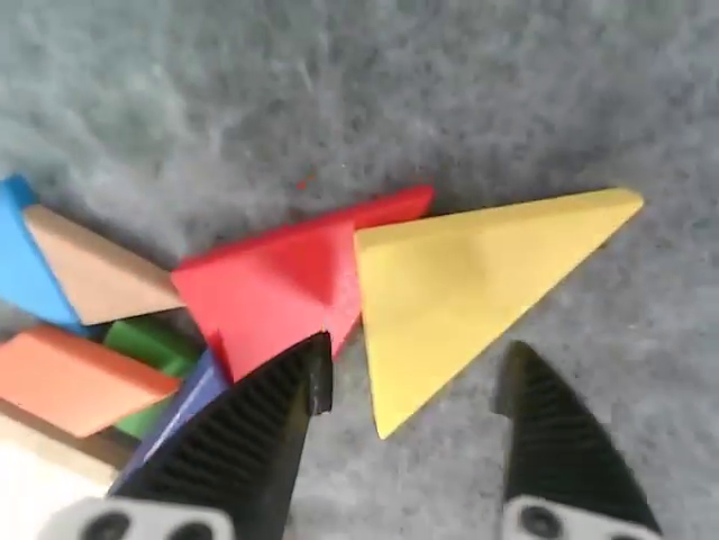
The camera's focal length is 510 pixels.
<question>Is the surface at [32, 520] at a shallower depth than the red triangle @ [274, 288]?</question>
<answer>nope</answer>
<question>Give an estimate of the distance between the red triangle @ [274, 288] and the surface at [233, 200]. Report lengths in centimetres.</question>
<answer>I'd say 2.6 cm.</answer>
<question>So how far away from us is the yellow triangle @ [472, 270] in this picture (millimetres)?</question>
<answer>Approximately 124 mm.</answer>
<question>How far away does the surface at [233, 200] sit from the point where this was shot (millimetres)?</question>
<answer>I'd say 136 mm.</answer>
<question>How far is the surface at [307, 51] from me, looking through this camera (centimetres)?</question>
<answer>Somewhere near 11.9 cm.</answer>
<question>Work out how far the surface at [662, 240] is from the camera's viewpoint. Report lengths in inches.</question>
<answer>Depth: 5.1 in.</answer>
